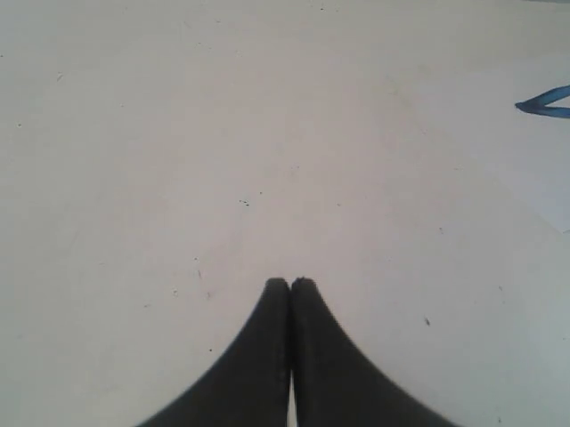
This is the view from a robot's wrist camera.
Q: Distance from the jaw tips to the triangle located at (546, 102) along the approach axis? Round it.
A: 34 cm
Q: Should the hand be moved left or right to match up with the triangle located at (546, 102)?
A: right
